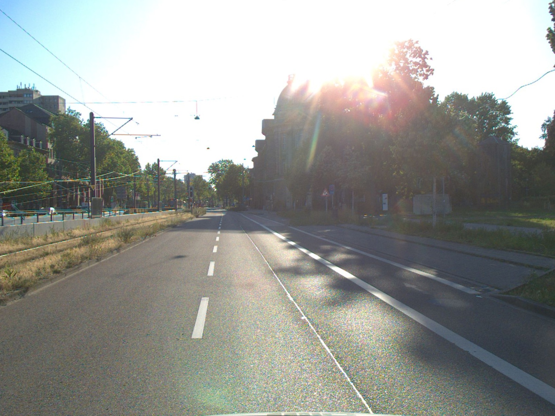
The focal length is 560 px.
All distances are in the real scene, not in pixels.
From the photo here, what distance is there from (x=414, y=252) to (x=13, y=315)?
1262 centimetres

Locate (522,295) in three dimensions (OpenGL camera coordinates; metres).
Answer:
(3.97, -1.35, -9.04)

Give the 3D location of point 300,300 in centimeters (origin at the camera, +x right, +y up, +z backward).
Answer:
(37, -143, -908)

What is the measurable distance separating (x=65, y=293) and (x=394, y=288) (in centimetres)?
591

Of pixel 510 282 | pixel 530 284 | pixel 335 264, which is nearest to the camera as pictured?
pixel 530 284

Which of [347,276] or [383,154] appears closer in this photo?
[347,276]

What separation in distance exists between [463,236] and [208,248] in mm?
9577

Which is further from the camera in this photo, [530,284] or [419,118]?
[419,118]

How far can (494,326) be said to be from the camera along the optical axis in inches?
288

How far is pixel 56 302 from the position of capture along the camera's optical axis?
875cm

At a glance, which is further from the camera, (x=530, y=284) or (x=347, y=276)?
(x=347, y=276)

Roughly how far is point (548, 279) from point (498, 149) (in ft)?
210

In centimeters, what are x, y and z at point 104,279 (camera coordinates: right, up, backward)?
(-351, -139, -1140)

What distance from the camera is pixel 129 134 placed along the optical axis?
36667 mm

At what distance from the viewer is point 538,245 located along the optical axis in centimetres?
1637

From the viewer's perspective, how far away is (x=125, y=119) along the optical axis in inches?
1442

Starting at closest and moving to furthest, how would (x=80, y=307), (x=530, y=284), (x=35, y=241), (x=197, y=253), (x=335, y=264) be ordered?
(x=80, y=307) < (x=530, y=284) < (x=335, y=264) < (x=197, y=253) < (x=35, y=241)

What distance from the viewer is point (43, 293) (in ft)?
31.3

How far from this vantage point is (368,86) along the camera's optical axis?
2402 inches

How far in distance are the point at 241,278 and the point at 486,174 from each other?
66.2 meters

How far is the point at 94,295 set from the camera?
9.45 m

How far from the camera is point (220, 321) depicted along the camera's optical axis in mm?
7468

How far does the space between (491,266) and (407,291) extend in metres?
4.55
